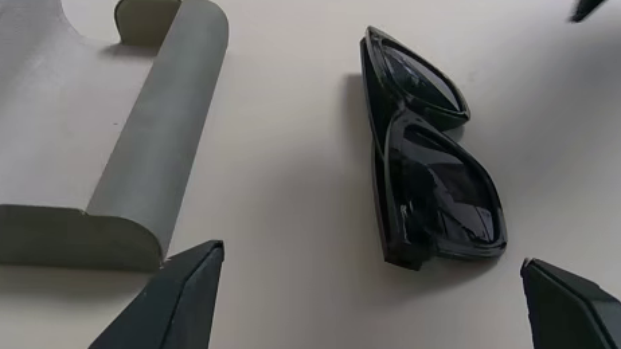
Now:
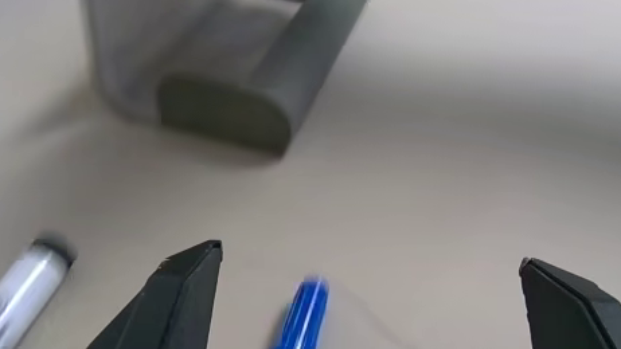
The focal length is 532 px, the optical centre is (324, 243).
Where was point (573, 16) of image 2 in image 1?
[447, 27]
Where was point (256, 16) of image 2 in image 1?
[97, 87]
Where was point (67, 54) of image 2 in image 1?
out of view
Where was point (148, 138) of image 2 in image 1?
out of view
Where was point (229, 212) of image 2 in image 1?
out of view
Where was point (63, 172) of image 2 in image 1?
out of view
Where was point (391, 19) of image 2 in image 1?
[257, 62]
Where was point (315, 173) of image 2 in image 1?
hidden
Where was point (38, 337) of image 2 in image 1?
out of view
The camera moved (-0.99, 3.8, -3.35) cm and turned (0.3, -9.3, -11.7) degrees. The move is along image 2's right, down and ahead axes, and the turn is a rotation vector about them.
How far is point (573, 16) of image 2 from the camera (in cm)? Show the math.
Same point in image 1: (447, 27)
Lens distortion: small
With the camera's turn undone = (447, 27) rotated by (-0.3, 9.3, 11.7) degrees = (586, 58)
Parallax in y = 58 - 16 = 42 px
Pixels from centre = 58 - 243 = -185 px
Depth = (focal length * move down - pixels from centre * move ahead) / parallax = (532 * 3.8 - (-185) * (-3.35)) / 42 = (2021.6 - 619.75) / 42 = 1401.85 / 42 = 33.4 cm
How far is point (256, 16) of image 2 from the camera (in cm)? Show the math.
Same point in image 1: (97, 87)
Lens distortion: small
With the camera's turn undone = (97, 87) rotated by (-0.3, 9.3, 11.7) degrees = (226, 65)
Parallax in y = 65 - 16 = 49 px
Pixels from centre = 65 - 243 = -178 px
Depth = (focal length * move down - pixels from centre * move ahead) / parallax = (532 * 3.8 - (-178) * (-3.35)) / 49 = (2021.6 - 596.3) / 49 = 1425.3 / 49 = 29.1 cm
